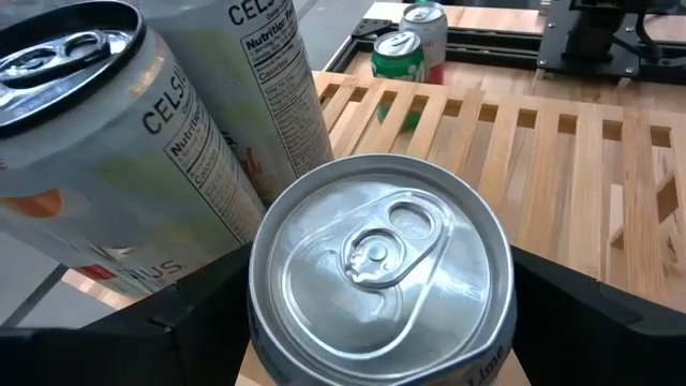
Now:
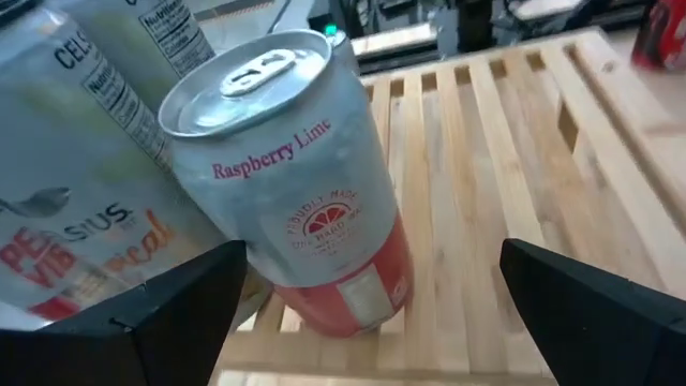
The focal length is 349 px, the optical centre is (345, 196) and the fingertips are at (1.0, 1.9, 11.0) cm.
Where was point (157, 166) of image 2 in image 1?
[223, 223]
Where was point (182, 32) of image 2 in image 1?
[283, 55]
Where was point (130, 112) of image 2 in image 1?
[207, 168]
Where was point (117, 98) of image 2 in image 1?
[197, 155]
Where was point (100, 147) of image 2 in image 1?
[169, 212]
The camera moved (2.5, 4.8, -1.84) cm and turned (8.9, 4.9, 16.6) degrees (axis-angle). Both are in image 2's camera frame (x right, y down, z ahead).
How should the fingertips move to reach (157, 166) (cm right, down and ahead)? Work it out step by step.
Match in image 1: (223, 223)
Lens distortion: small
Without the rotation = (223, 223) rotated by (-8.9, -4.9, -16.6) degrees = (206, 321)
Parallax in y = 321 - 166 = 155 px
Pixels from centre = 321 - 196 = 125 px
Depth = (focal length · move down - pixels from centre · move ahead) / parallax = (349 · 4.8 - 125 · (-1.84)) / 155 = (1675.2 - (-230)) / 155 = 1905.2 / 155 = 12.3 cm
Right of the camera = (x - centre x) · depth / focal length = (157 - 345) · 12.3 / 349 = -6.6 cm
Down from the camera = (y - centre y) · depth / focal length = (166 - 196) · 12.3 / 349 = -1.1 cm
Offset = (right, down, depth) - fingertips = (-6.6, -1.1, 12.3) - (1.0, 1.9, 11.0) = (-7.6, -3.0, 1.3) cm
Would the fingertips close on that exact spot? no
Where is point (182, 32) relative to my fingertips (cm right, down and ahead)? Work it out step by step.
Match in image 1: (283, 55)
Lens distortion: small
Without the rotation = (283, 55) rotated by (-8.9, -4.9, -16.6) degrees = (226, 138)
Parallax in y = 138 - 32 = 106 px
Pixels from centre = 138 - 196 = -58 px
Depth = (focal length · move down - pixels from centre · move ahead) / parallax = (349 · 4.8 - (-58) · (-1.84)) / 106 = (1675.2 - 106.72) / 106 = 1568.48 / 106 = 14.8 cm
Right of the camera = (x - centre x) · depth / focal length = (182 - 345) · 14.8 / 349 = -6.9 cm
Down from the camera = (y - centre y) · depth / focal length = (32 - 196) · 14.8 / 349 = -7.0 cm
Offset = (right, down, depth) - fingertips = (-6.9, -7.0, 14.8) - (1.0, 1.9, 11.0) = (-7.9, -8.9, 3.8) cm
Would the fingertips close on that exact spot? no
